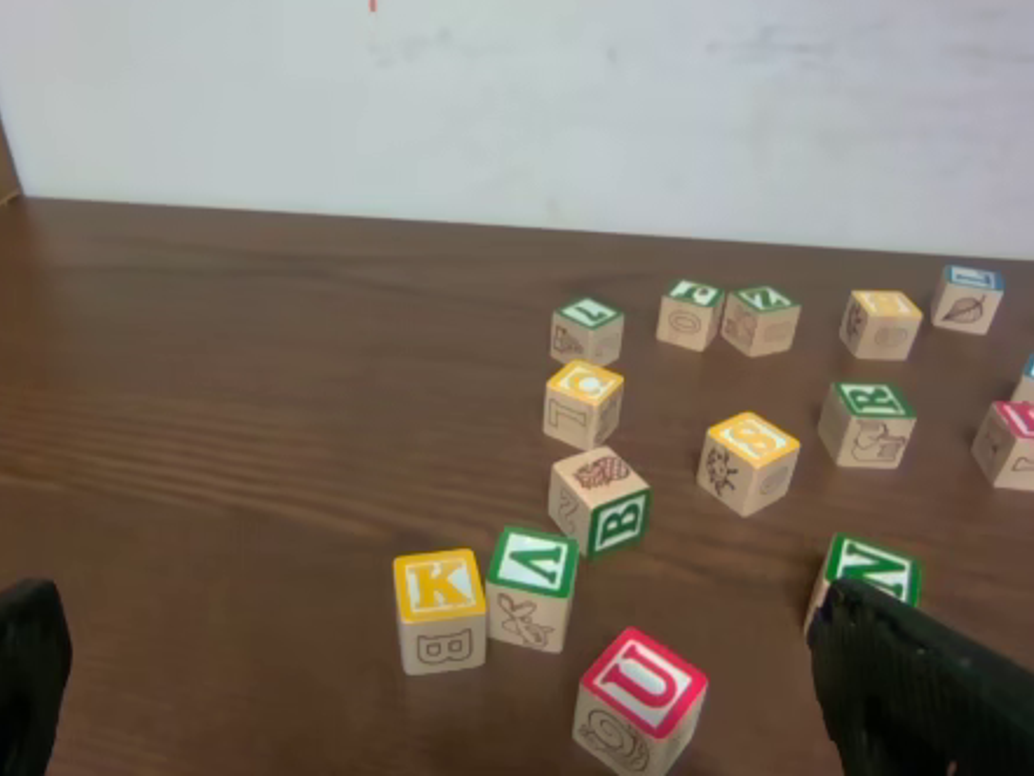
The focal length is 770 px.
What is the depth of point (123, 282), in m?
0.552
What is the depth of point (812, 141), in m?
0.545
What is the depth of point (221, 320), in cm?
50.1
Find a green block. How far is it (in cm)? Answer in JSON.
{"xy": [535, 556], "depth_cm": 28.2}
